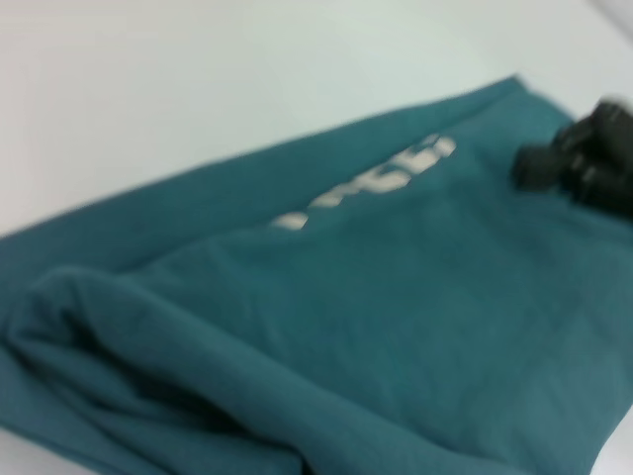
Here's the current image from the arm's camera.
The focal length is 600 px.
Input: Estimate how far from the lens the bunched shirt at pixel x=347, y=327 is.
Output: The camera is 303 millimetres from the bunched shirt at pixel x=347, y=327.
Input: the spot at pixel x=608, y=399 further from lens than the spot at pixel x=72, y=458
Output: yes
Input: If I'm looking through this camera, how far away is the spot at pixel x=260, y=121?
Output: It's 403 millimetres away.
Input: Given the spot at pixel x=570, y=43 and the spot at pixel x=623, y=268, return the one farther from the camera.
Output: It's the spot at pixel x=570, y=43.
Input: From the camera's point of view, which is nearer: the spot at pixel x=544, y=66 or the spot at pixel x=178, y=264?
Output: The spot at pixel x=178, y=264 sits closer.
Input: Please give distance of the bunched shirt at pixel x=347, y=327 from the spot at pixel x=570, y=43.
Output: 602 millimetres
